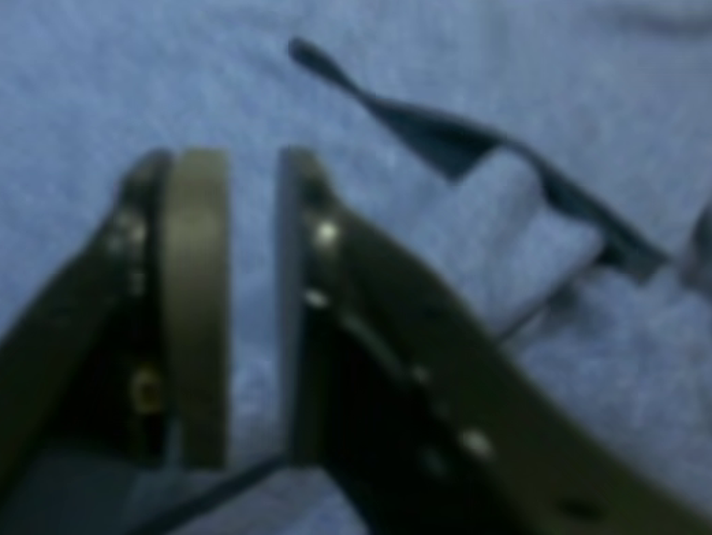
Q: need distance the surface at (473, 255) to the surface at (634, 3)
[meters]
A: About 0.163 m apart.
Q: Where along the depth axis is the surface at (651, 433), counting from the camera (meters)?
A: Depth: 0.210 m.
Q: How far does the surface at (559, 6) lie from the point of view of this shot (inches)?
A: Somewhere near 12.0 in.
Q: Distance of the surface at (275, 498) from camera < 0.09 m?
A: no
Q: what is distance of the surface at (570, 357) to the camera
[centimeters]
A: About 21.8 cm.
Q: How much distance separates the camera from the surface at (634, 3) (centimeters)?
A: I'd estimate 31.3 cm.
